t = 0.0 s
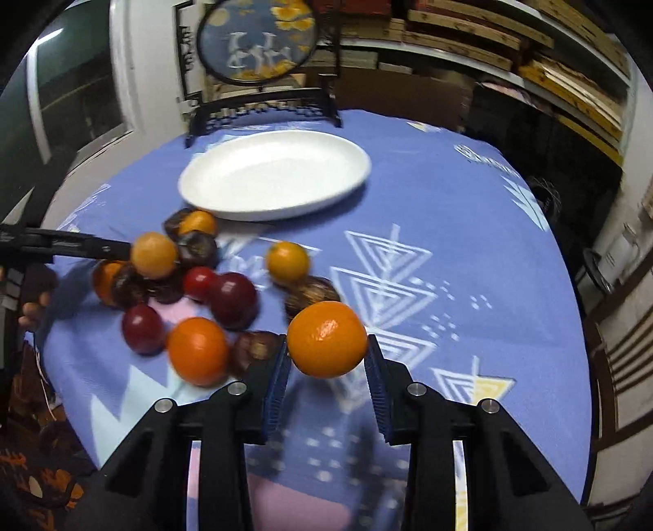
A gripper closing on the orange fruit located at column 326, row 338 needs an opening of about three centimetres.
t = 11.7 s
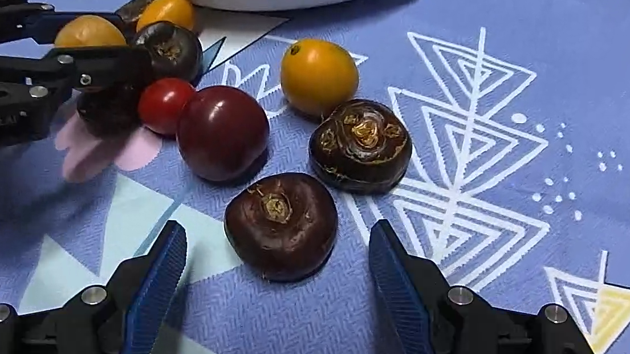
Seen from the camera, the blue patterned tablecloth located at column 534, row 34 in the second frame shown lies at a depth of nineteen centimetres.
